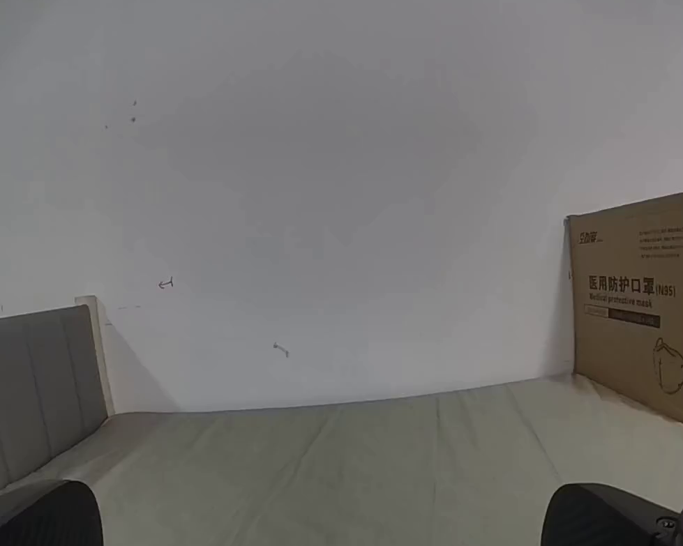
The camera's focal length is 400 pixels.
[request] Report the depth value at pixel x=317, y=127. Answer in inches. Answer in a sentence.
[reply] The distance from the camera to pixel x=317, y=127 comes out to 44.6 inches.
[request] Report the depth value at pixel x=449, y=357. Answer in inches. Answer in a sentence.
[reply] The distance from the camera to pixel x=449, y=357 comes out to 44.9 inches.
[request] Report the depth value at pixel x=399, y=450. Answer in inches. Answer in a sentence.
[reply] The distance from the camera to pixel x=399, y=450 comes out to 29.9 inches.
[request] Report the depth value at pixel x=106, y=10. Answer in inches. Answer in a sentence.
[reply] The distance from the camera to pixel x=106, y=10 comes out to 43.8 inches.
